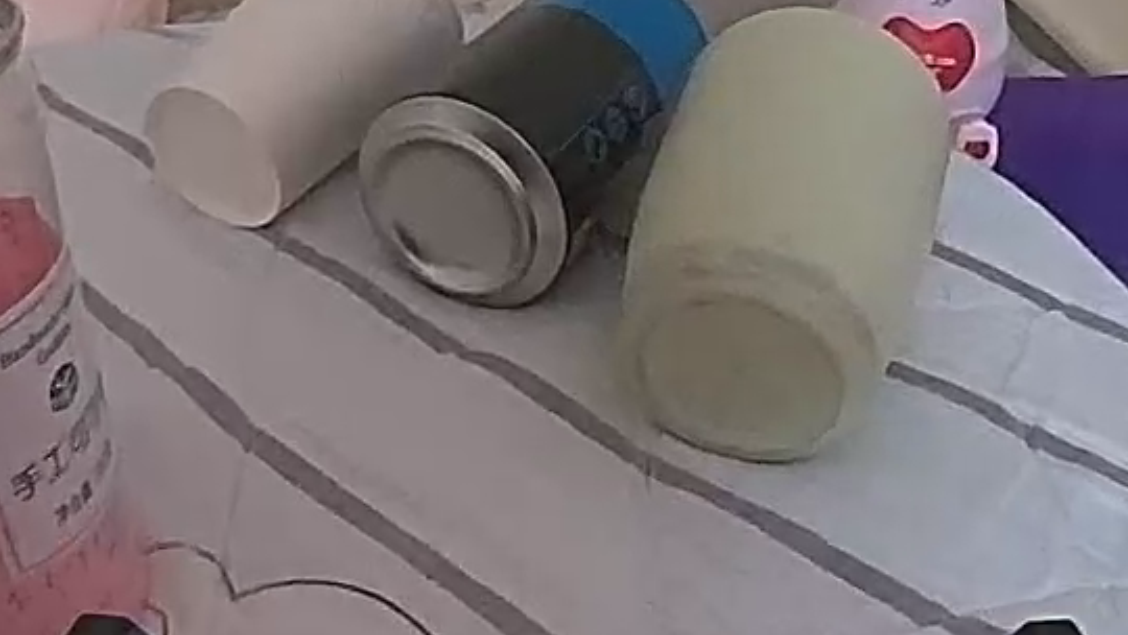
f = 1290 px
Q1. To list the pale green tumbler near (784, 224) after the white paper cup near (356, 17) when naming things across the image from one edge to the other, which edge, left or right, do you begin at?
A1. left

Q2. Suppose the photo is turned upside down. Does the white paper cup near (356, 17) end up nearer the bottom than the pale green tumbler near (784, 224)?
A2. yes

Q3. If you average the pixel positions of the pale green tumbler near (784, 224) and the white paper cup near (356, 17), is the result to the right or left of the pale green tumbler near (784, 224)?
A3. left

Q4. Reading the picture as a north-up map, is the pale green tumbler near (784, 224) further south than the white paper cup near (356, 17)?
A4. yes

